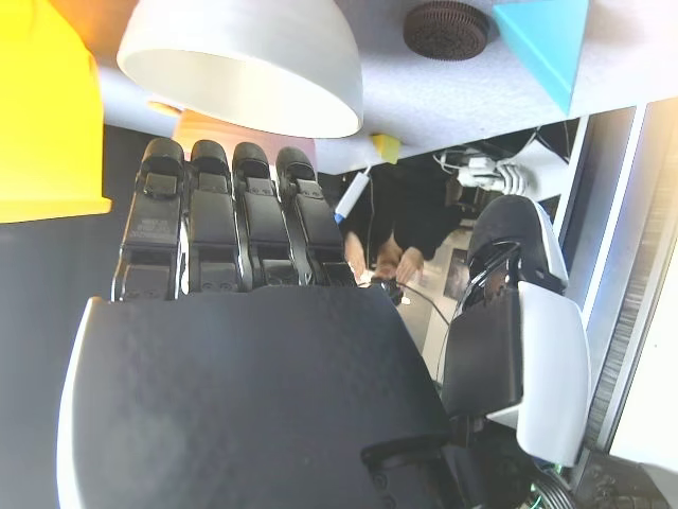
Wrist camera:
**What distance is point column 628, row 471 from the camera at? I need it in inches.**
Roughly 14.5 inches

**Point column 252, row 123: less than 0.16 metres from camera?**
No

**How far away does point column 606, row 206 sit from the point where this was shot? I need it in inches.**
Roughly 16.6 inches

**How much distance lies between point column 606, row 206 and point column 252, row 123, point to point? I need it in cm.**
Roughly 44.7 centimetres

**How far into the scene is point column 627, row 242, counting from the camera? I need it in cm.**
Roughly 39.6 centimetres

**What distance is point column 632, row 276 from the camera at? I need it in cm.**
Roughly 38.6 centimetres

